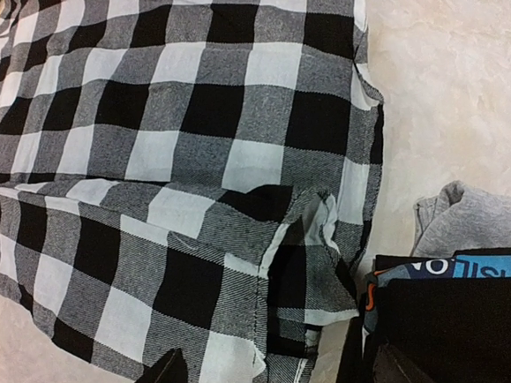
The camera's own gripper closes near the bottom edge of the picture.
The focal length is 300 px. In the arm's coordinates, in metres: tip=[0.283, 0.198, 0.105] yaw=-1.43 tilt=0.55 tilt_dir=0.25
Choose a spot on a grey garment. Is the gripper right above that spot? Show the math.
Grey garment: at (467, 218)
Where the gripper would land: (290, 313)
Gap right in the image ≈ 0.105 m
Gap up in the image ≈ 0.053 m
Image right, in the arm's axes = (cos(yaw), sin(yaw)) = (cos(-1.43), sin(-1.43)) = (0.140, -0.990)
Image up, in the arm's axes = (-sin(yaw), cos(yaw)) = (0.990, 0.140)
Move = gap right × image right + gap up × image up = 0.105 × (0.140, -0.990) + 0.053 × (0.990, 0.140) = (0.067, -0.097) m
New position = tip + move = (0.283, 0.198) + (0.067, -0.097) = (0.350, 0.101) m
Length of the move = √(0.067² + (-0.097)²) = 0.118 m
Lined up (within 0.02 m)? 0.118 ≥ 0.02, so no
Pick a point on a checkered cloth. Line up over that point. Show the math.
Checkered cloth: at (189, 145)
Where the gripper would land: (290, 313)
Gap right in the image ≈ -0.066 m
Gap up in the image ≈ 0.112 m
Image right, in the arm's axes = (cos(yaw), sin(yaw)) = (cos(-1.43), sin(-1.43)) = (0.140, -0.990)
Image up, in the arm's axes = (-sin(yaw), cos(yaw)) = (0.990, 0.140)
Move = gap right × image right + gap up × image up = -0.066 × (0.140, -0.990) + 0.112 × (0.990, 0.140) = (0.102, 0.081) m
New position = tip + move = (0.283, 0.198) + (0.102, 0.081) = (0.385, 0.279) m
Length of the move = √(0.102² + 0.081²) = 0.130 m
Already lined up (within 0.02 m)? 0.130 ≥ 0.02, so no
